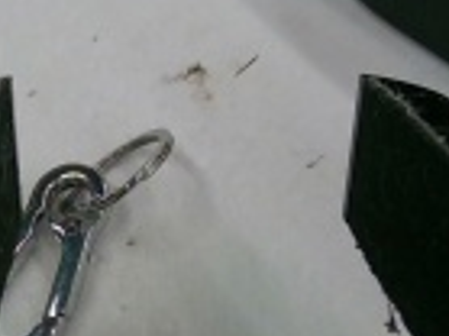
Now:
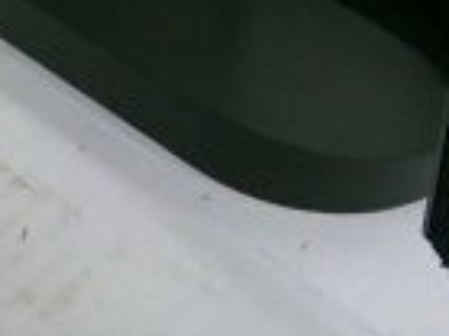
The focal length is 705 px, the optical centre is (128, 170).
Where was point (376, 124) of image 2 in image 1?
out of view
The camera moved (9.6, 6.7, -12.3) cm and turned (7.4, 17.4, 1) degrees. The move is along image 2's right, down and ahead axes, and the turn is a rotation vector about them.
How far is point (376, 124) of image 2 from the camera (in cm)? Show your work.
Same point in image 1: out of view, so can't triangulate
Estimated depth ≈ 28.4 cm
